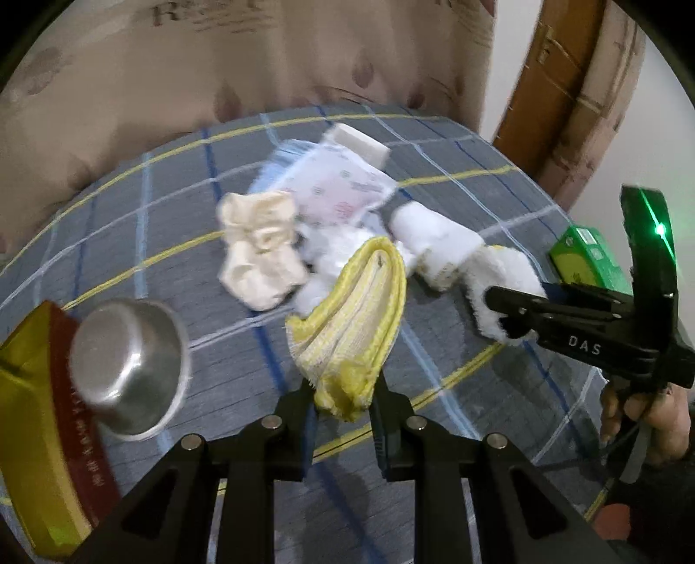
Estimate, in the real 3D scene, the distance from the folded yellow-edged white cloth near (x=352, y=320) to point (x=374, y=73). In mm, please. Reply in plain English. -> The Euclidean distance from the folded yellow-edged white cloth near (x=352, y=320) to point (x=374, y=73) measures 550mm.
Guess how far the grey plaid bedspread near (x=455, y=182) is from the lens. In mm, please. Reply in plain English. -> The grey plaid bedspread near (x=455, y=182) has a depth from the camera of 331mm.
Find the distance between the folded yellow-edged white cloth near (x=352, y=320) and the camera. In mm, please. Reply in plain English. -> The camera is separated from the folded yellow-edged white cloth near (x=352, y=320) by 96mm.
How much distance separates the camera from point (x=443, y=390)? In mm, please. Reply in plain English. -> The z-distance from the camera to point (x=443, y=390) is 181mm.
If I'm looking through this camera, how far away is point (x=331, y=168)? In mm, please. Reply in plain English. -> The depth of point (x=331, y=168) is 215mm.
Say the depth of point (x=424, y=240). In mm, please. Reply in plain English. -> Point (x=424, y=240) appears at a camera distance of 217mm.
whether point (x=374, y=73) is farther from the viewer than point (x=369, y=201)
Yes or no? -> yes
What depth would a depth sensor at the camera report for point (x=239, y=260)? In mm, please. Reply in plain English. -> Looking through the camera, point (x=239, y=260) is about 194mm away.
